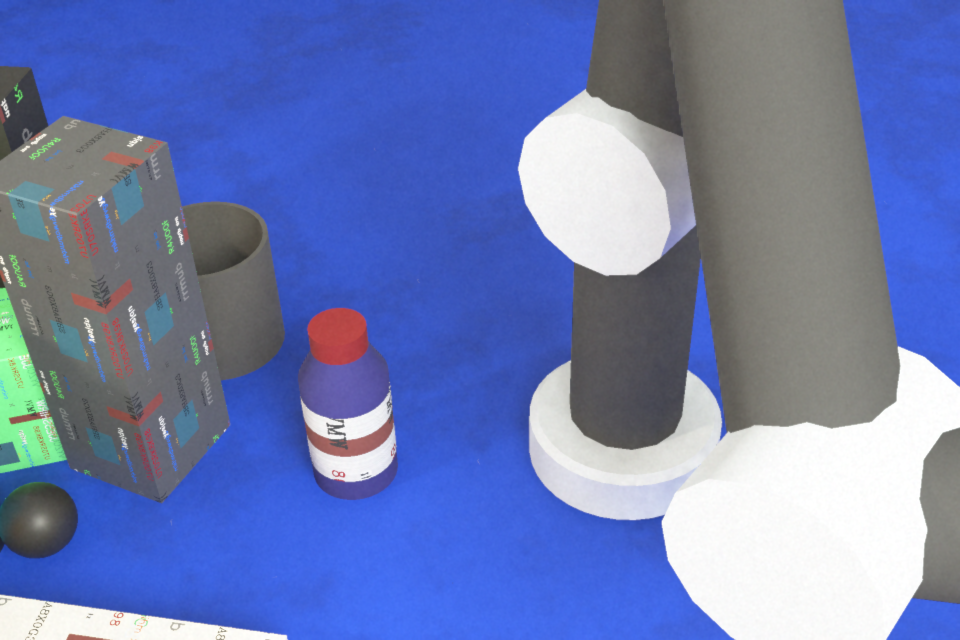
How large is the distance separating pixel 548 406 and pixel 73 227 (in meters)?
0.27

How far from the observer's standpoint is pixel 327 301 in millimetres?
796

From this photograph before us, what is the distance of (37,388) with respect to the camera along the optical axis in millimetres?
653

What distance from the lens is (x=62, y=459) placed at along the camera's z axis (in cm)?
68.9

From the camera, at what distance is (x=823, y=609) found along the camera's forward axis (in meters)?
0.39

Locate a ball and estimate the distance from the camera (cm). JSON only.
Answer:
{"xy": [38, 520], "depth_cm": 61.3}

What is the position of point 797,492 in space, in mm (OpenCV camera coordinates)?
(98, 53, 371)

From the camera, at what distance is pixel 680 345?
60.4 centimetres

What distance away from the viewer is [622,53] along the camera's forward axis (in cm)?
49.4

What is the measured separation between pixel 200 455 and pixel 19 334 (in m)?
0.12

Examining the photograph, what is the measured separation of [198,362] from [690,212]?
29.1 cm

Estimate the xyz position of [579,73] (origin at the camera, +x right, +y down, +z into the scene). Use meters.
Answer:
(0.085, -0.210, 1.023)

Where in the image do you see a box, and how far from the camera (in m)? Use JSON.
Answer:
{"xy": [110, 304], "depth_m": 0.576}

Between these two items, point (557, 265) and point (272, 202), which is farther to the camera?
point (272, 202)

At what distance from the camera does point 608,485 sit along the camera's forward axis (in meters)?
0.63

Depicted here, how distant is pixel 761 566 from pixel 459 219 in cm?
50.7

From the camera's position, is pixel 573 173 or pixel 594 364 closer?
pixel 573 173

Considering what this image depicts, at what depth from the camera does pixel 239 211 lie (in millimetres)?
744

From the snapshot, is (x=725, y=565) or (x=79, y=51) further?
(x=79, y=51)
